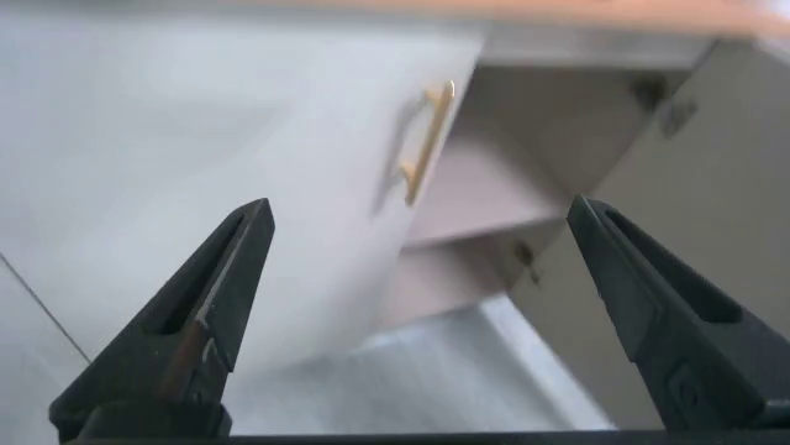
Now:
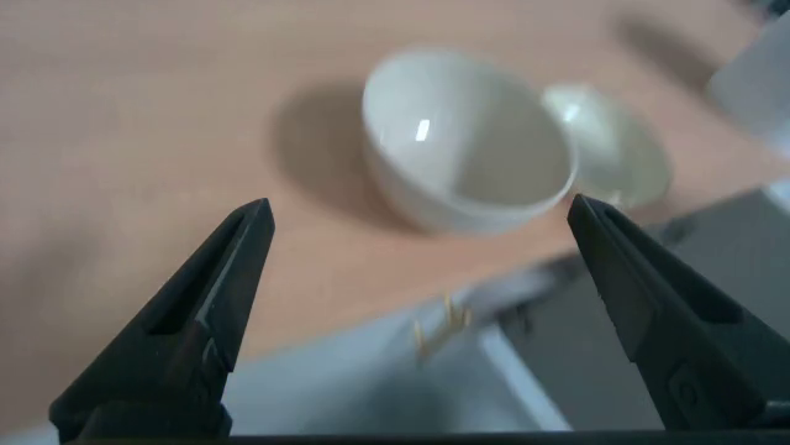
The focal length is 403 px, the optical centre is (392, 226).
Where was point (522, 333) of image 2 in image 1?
[529, 287]
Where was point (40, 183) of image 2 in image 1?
out of view
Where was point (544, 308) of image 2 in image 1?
[553, 252]
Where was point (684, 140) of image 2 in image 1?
out of view
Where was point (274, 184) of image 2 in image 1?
out of view
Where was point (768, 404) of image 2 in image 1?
on the gripper
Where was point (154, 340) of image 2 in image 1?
on the gripper
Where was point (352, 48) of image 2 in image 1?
out of view
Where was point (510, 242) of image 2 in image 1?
out of view
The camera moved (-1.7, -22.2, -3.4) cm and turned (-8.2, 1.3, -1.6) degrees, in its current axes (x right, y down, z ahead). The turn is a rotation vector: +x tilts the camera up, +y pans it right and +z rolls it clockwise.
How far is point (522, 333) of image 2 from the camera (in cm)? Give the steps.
Match in image 1: (529, 287)
Lens distortion: small
Corrected for the turn = (529, 287) rotated by (8.2, -1.3, 1.6) degrees = (516, 232)
Parallax in y = 232 − 333 = -101 px
Pixels from centre = 232 − 226 = 6 px
Depth = (focal length × move down − pixels from centre × move ahead) ÷ parallax = (403 × (-22.2) − 6 × (-3.4)) ÷ (-101) = (-8946.6 − (-20.4)) ÷ (-101) = -8926.2 ÷ (-101) = 88.4 cm
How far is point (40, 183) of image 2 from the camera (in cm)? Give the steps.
Match in image 1: out of view, so can't triangulate
Depth by eye ≈ 21.4 cm
